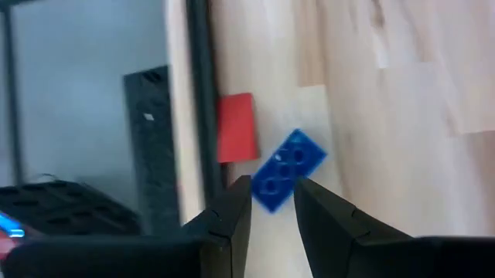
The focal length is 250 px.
1. The red block located at (237, 149): left or right of the hand?
Left
2. The blue block located at (298, 157): left or right of the hand?
Right
3. How far forward of the tool tip is the red block located at (237, 149), along the tool axis?
About 3.6 inches
4. What is the remaining forward travel for the fingers to reach the blue block located at (298, 157)?
About 3.3 inches
